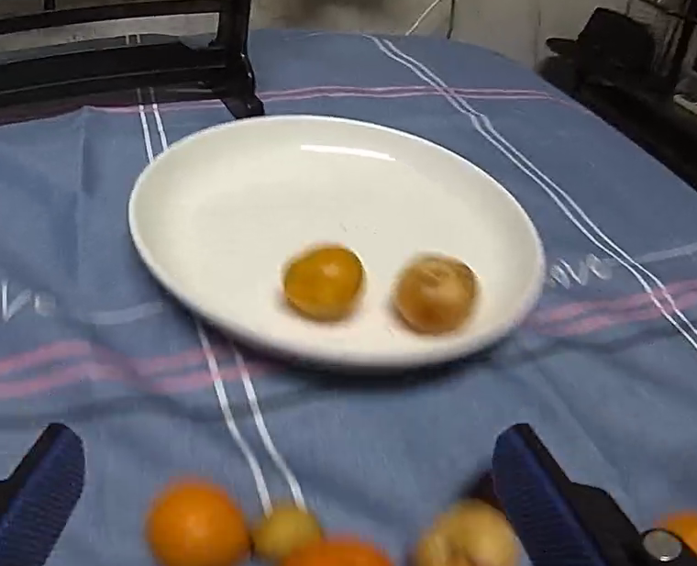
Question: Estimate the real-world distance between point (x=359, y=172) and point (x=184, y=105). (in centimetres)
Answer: 20.2 centimetres

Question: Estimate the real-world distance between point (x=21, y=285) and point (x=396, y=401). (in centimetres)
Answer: 21.4 centimetres

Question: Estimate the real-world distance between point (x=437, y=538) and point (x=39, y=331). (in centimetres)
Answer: 21.2 centimetres

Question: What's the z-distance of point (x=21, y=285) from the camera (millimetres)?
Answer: 278 millimetres

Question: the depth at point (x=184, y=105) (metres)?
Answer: 0.507 metres

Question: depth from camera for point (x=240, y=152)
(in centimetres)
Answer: 40.1 centimetres

